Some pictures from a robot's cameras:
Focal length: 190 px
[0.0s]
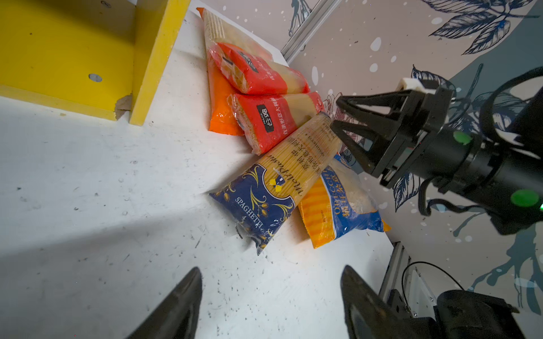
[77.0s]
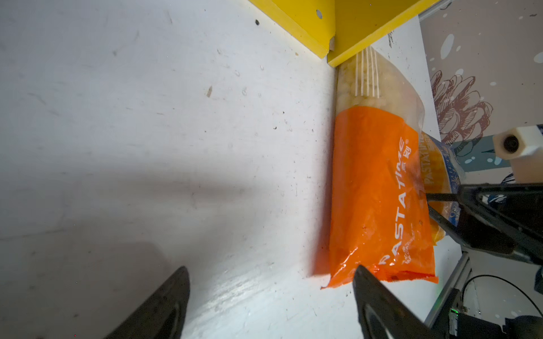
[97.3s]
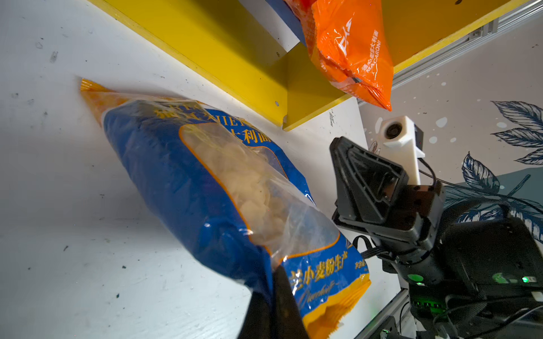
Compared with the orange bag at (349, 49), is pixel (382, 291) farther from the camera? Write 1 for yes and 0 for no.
1
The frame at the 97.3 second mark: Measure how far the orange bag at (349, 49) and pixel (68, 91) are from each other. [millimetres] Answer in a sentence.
The distance separating the orange bag at (349, 49) and pixel (68, 91) is roughly 267 mm.
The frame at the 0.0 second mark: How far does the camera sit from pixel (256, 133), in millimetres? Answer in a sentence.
The depth of pixel (256, 133) is 265 mm.
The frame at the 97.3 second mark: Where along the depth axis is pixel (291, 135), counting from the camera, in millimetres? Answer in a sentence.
From where the picture was taken, pixel (291, 135) is about 398 mm away.
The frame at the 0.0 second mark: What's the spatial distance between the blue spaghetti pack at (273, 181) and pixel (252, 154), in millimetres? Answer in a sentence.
The actual distance between the blue spaghetti pack at (273, 181) and pixel (252, 154) is close to 86 mm.
